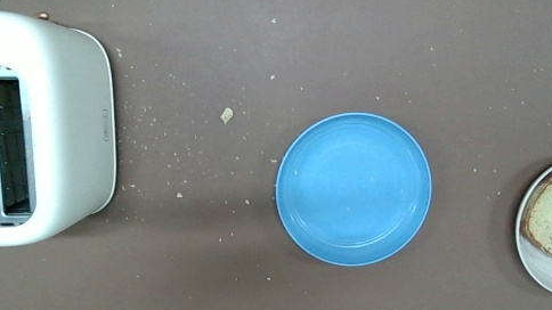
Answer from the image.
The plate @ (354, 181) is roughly 0.198 meters across.
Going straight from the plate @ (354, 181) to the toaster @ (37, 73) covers 0.381 meters.
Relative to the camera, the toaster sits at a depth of 0.400 meters.
